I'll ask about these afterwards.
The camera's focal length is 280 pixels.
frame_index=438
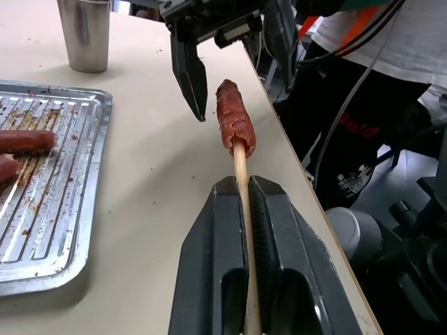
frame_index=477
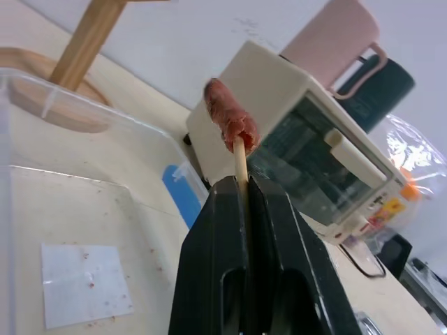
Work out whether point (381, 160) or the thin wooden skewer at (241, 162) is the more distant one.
point (381, 160)
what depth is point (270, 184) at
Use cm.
8.2 cm
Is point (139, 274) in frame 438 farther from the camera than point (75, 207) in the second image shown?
no
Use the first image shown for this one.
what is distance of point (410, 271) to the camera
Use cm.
28.9 cm
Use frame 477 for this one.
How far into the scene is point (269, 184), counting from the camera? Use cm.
8.2 cm
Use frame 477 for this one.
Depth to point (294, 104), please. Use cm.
32.4 cm
